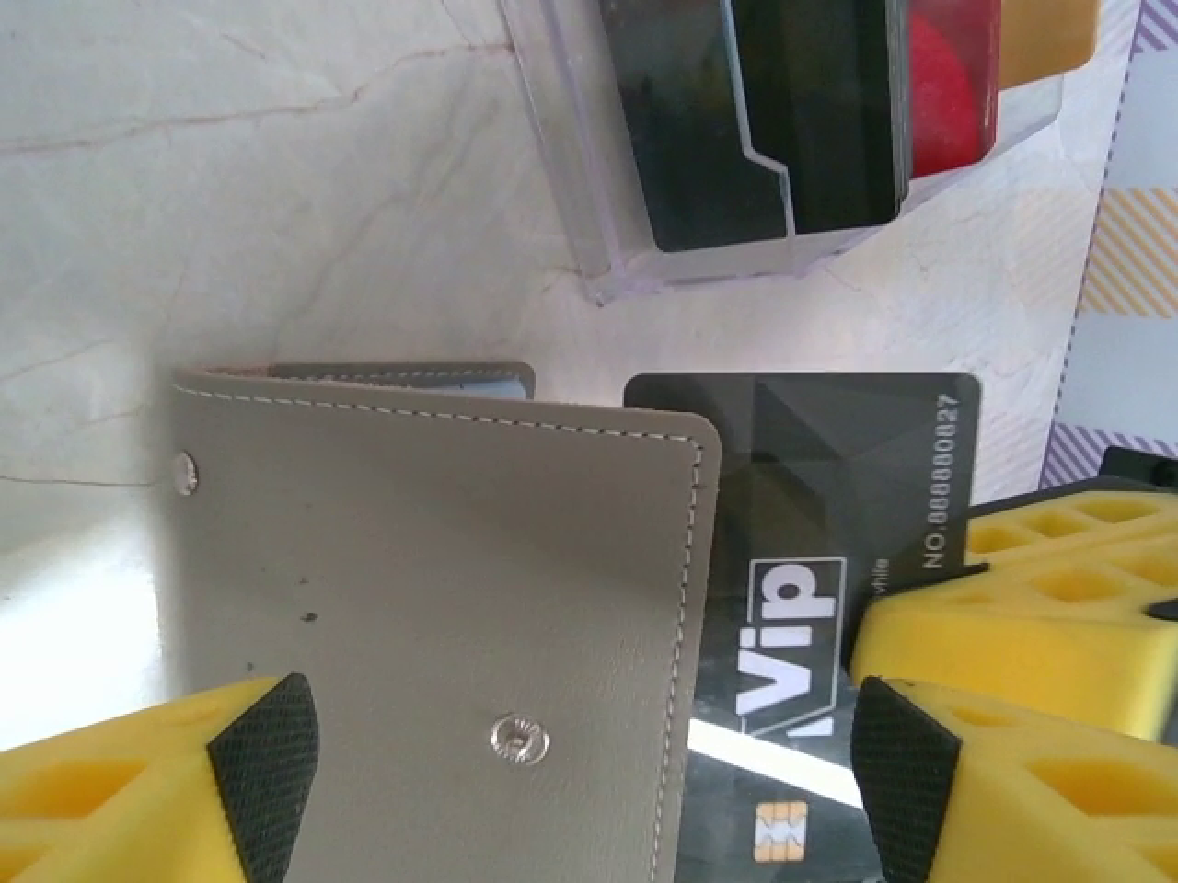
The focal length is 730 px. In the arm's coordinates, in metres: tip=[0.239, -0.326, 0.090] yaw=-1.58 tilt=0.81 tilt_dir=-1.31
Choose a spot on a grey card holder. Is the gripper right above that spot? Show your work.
Grey card holder: at (444, 589)
Where the gripper would land: (530, 684)
Offset right in the image ≈ -0.004 m
Offset up in the image ≈ 0.012 m
Image right, in the arm's axes = (cos(yaw), sin(yaw)) = (cos(-1.58), sin(-1.58)) = (-0.009, -1.000)
Image up, in the arm's axes = (-sin(yaw), cos(yaw)) = (1.000, -0.009)
Move = offset right * image right + offset up * image up = -0.004 * (-0.009, -1.000) + 0.012 * (1.000, -0.009) = (0.012, 0.004) m
Goal = tip + move = (0.239, -0.326) + (0.012, 0.004) = (0.251, -0.322) m
Length of the move = sqrt(0.012^2 + 0.004^2) = 0.013 m
Lined up (within 0.02 m)? 0.013 < 0.02, so yes
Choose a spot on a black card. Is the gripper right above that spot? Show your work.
Black card: at (810, 499)
Where the gripper would land: (530, 684)
Offset right in the image ≈ 0.039 m
Offset up in the image ≈ 0.022 m
Image right, in the arm's axes = (cos(yaw), sin(yaw)) = (cos(-1.58), sin(-1.58)) = (-0.009, -1.000)
Image up, in the arm's axes = (-sin(yaw), cos(yaw)) = (1.000, -0.009)
Move = offset right * image right + offset up * image up = 0.039 * (-0.009, -1.000) + 0.022 * (1.000, -0.009) = (0.022, -0.039) m
Goal = tip + move = (0.239, -0.326) + (0.022, -0.039) = (0.261, -0.365) m
Length of the move = sqrt(0.022^2 + (-0.039)^2) = 0.045 m
Lined up (within 0.02 m)? 0.045 >= 0.02, so no
